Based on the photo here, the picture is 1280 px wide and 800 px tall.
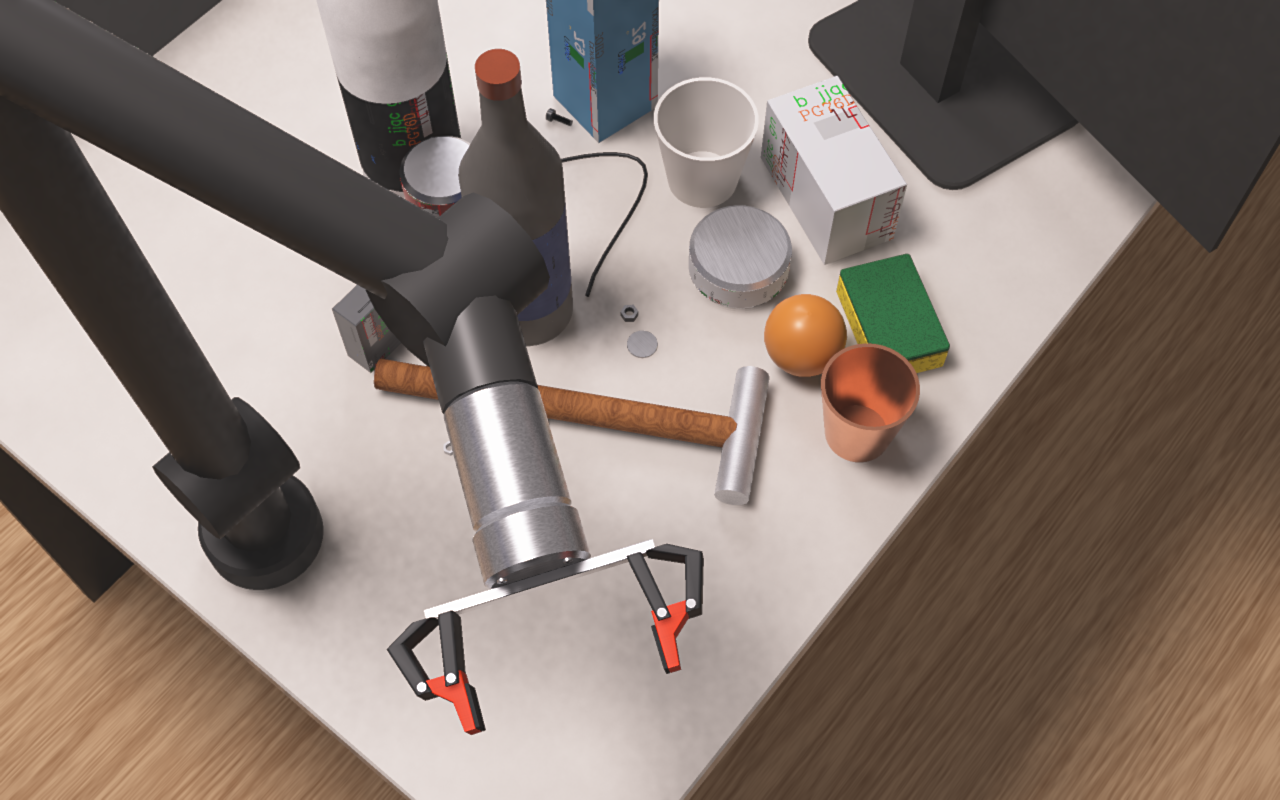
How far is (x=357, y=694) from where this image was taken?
1.101m

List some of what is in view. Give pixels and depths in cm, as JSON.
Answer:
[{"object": "cup", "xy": [866, 400], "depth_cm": 120.2}]

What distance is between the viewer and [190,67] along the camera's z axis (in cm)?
137.8

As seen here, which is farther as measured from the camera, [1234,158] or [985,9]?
[985,9]

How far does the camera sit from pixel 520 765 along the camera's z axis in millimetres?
1076

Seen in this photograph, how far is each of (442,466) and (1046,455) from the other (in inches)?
40.19

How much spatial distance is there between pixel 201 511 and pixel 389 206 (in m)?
0.333

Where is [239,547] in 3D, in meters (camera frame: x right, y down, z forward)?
(-0.296, 0.109, 1.115)

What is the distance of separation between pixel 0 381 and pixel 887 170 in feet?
2.427

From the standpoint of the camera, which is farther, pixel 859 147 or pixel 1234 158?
pixel 859 147

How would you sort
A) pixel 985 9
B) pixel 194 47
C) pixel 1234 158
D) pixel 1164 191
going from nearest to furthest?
pixel 1234 158, pixel 1164 191, pixel 985 9, pixel 194 47

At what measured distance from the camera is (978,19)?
126.8 cm

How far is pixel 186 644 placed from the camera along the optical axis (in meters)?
1.829

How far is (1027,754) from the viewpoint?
176.5 cm

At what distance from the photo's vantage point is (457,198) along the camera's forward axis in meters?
1.164

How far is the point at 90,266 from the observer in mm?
831

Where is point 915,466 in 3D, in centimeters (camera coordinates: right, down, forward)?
(21.7, 5.2, 118.8)

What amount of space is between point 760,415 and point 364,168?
0.393 metres
